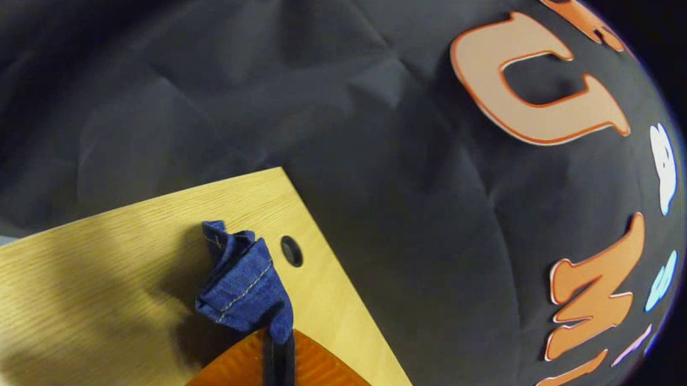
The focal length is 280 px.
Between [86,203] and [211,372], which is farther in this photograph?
[86,203]

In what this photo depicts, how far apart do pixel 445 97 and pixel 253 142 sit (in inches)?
15.96

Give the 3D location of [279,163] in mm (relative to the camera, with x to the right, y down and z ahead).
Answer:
(-138, -75, 577)

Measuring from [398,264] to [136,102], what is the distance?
2.242ft

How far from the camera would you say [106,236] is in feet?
0.53

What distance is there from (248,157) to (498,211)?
529mm

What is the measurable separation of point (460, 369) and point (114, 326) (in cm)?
78.4

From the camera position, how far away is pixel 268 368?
0.278 ft

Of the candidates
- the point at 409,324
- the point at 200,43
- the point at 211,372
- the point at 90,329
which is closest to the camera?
the point at 211,372

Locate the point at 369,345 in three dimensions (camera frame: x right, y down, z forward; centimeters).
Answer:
(7.9, 38.9, 52.7)

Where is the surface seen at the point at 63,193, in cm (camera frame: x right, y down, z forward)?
(-72.1, -3.0, 42.5)

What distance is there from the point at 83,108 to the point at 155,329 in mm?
559

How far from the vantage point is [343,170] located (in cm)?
53.6

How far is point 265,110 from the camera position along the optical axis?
0.52 metres

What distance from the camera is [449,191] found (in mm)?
469

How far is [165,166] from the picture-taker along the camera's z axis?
51.9 centimetres

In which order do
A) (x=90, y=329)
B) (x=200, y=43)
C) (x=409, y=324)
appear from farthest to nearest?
(x=409, y=324)
(x=200, y=43)
(x=90, y=329)

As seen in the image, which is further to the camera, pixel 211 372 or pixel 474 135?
pixel 474 135

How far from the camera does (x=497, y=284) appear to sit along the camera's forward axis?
46.1cm

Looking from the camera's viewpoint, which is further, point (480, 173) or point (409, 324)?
point (409, 324)

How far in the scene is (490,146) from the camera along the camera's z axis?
42.7 cm

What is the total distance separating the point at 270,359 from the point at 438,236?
1.489ft

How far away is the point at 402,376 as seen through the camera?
60.0 centimetres
